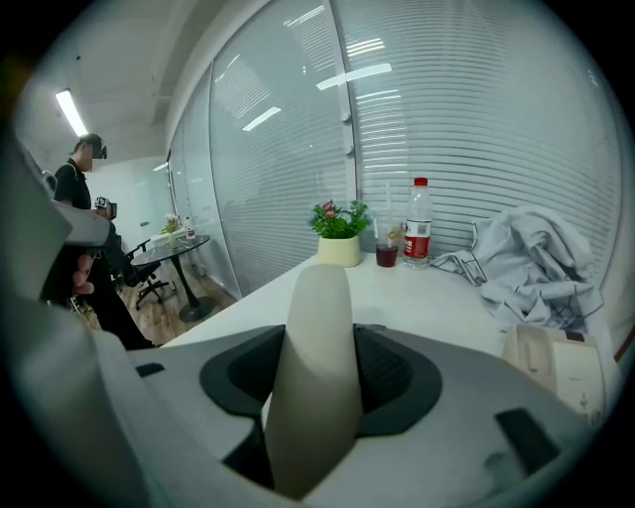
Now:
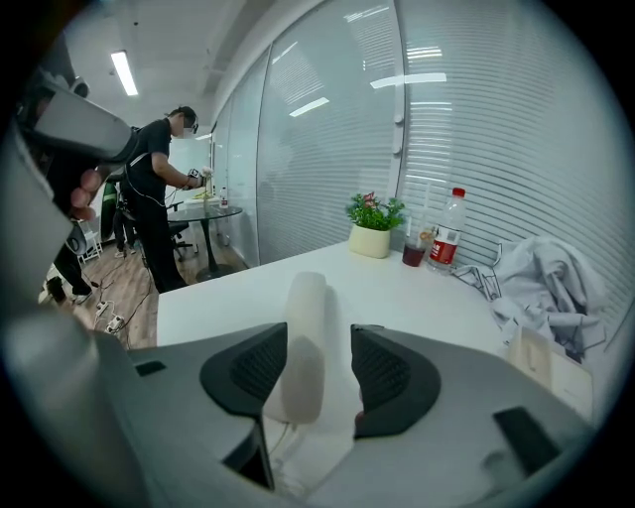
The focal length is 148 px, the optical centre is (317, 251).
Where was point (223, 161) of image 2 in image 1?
[183, 189]
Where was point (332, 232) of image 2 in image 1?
[304, 245]
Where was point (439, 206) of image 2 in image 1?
[403, 199]
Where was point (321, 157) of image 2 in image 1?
[276, 170]
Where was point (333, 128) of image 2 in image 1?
[282, 138]
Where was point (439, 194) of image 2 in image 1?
[400, 187]
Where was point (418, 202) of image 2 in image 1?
[380, 199]
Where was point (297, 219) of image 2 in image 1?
[265, 238]
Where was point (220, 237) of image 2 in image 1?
[195, 268]
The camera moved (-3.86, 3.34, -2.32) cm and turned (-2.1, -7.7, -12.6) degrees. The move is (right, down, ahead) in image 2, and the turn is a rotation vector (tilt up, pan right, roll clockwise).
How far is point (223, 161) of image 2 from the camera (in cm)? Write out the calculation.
In image 1: (183, 189)
Lens distortion: too large to triangulate
Depth by eye: about 187.3 cm
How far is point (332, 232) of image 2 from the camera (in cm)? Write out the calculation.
In image 1: (304, 245)
Lens distortion: small
Corrected for the turn = (304, 245) rotated by (2.1, 7.7, 12.6) degrees = (326, 239)
Disparity in y = 239 - 232 = 7 px, too small to triangulate
Depth by eye: about 69.2 cm
